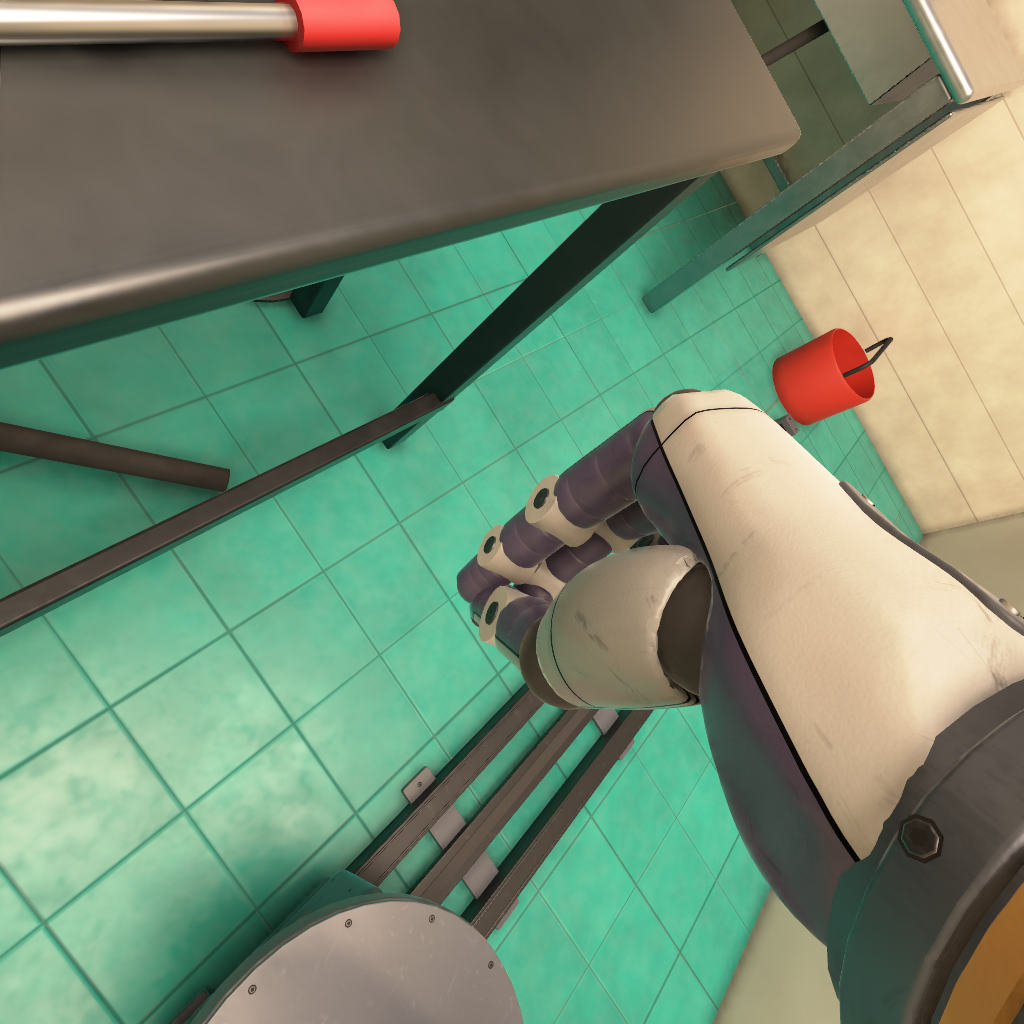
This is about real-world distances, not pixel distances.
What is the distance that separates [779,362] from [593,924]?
6.176ft

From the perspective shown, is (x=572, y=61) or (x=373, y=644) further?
(x=373, y=644)

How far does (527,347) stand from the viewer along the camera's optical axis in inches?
59.47

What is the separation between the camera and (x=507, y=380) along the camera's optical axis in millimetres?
1441

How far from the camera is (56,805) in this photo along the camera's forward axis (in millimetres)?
781

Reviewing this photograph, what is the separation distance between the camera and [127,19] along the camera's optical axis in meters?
0.201

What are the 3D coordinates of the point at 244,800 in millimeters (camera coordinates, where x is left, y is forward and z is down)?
(401, 901, 432)

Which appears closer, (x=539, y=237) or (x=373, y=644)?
(x=373, y=644)

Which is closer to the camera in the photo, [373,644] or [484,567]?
[484,567]

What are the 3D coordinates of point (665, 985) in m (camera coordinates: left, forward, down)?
(-0.314, 1.229, 0.968)

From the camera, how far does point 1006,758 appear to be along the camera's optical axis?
0.055 m

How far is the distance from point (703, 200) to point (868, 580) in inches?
101.47

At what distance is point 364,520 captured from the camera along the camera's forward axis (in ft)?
3.719

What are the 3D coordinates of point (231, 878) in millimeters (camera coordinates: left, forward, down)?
(404, 866, 528)

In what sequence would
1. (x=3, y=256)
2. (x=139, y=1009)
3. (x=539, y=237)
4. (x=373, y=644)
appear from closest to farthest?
(x=3, y=256)
(x=139, y=1009)
(x=373, y=644)
(x=539, y=237)

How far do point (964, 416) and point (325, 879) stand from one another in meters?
2.584

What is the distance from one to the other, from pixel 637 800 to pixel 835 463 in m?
1.589

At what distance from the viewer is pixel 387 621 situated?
1.105 m

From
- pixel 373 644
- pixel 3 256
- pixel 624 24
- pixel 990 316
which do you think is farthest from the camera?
pixel 990 316

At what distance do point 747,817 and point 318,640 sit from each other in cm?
102.9

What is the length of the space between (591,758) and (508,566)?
1.184 m

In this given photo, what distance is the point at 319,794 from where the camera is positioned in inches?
37.84

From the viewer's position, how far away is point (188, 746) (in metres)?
0.880
